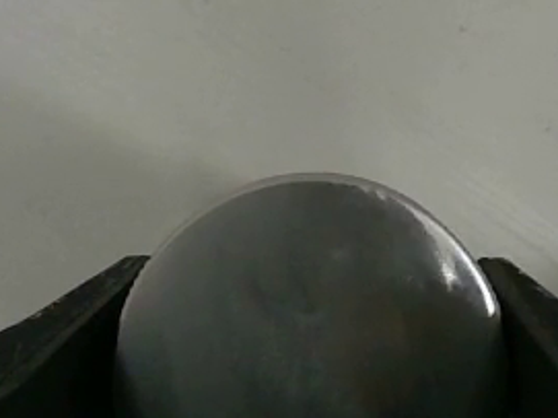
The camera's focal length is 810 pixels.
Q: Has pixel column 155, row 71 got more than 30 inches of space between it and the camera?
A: No.
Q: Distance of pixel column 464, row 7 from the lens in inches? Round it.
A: The camera is 11 inches from pixel column 464, row 7.
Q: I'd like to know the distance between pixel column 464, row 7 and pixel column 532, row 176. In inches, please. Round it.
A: Somewhere around 3 inches.
